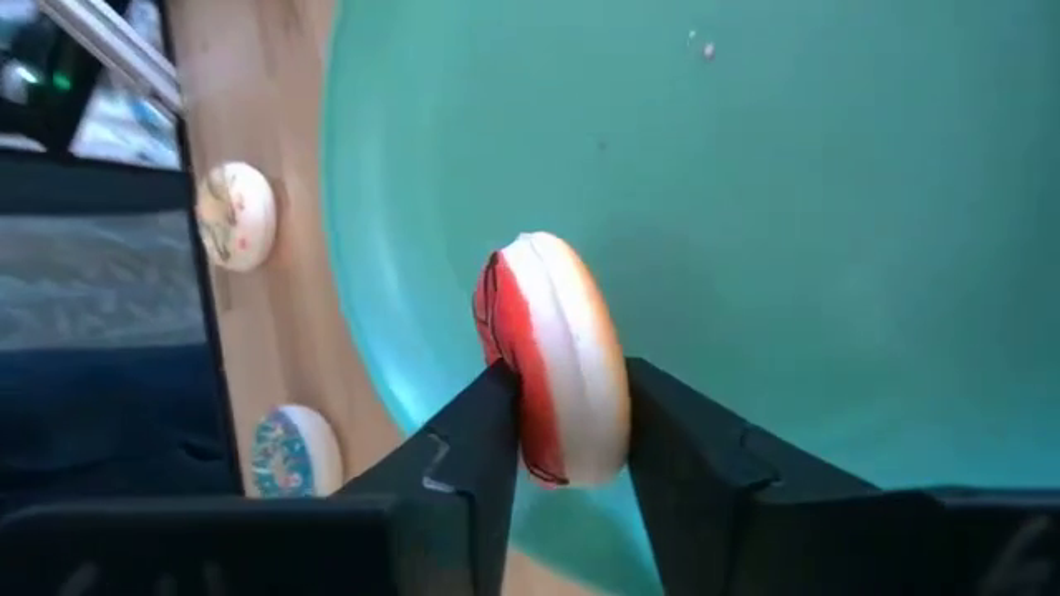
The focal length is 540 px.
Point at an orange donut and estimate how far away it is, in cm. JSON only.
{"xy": [542, 320], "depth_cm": 9.0}
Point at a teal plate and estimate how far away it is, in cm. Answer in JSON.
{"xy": [797, 189], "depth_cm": 10.3}
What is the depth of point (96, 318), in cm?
177.8
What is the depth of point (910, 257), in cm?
9.1
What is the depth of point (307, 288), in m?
0.227
